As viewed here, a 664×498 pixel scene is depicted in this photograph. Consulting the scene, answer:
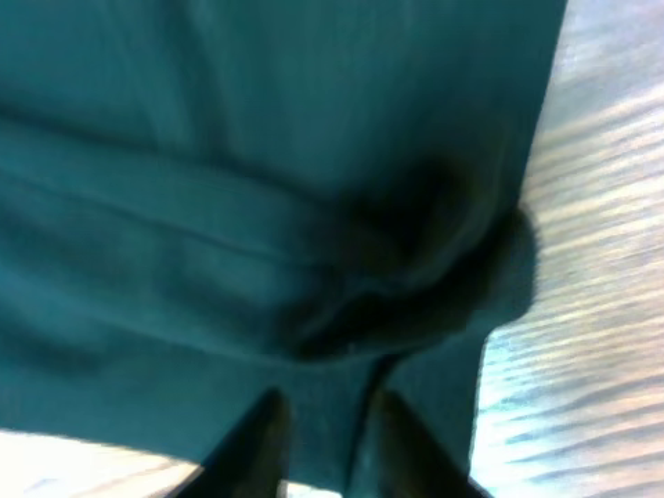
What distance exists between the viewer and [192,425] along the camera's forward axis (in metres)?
0.17

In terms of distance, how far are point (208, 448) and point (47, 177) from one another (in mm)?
114

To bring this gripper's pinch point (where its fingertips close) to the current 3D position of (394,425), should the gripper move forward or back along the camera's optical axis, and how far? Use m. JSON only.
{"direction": "back", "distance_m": 0.022}

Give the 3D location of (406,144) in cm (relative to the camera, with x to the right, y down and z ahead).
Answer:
(2.1, -3.0, 13.0)

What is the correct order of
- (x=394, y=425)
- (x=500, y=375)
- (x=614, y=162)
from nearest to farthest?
(x=394, y=425), (x=614, y=162), (x=500, y=375)

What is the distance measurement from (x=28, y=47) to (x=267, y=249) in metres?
0.10

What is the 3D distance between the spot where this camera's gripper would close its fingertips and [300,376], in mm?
61

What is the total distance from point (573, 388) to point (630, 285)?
37 mm

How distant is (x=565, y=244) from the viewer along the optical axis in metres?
0.13

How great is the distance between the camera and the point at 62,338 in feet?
0.56

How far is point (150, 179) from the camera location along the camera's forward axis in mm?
142

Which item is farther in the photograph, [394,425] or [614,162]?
[614,162]

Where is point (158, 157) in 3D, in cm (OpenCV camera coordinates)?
(-5.5, -2.9, 14.0)

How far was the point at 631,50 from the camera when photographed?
0.11 meters

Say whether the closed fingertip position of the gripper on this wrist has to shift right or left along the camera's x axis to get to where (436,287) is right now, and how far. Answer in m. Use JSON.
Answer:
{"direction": "right", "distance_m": 0.032}

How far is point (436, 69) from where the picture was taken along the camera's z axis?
12.2 cm

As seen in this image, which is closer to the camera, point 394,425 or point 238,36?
point 394,425

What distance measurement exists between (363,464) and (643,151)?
0.434 ft

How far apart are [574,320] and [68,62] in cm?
17.4

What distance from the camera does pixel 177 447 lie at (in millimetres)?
174

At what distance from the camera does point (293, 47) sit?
0.410 feet

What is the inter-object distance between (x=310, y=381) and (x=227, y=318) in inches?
1.40

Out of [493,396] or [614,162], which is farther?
[493,396]

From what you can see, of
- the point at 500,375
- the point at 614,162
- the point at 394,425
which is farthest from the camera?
the point at 500,375

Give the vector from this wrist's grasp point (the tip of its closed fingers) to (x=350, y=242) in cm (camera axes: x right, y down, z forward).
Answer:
(0.6, -3.6, 4.3)

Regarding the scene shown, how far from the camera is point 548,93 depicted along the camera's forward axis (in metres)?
0.12

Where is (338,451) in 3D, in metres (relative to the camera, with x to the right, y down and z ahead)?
(0.002, 0.073, 0.161)
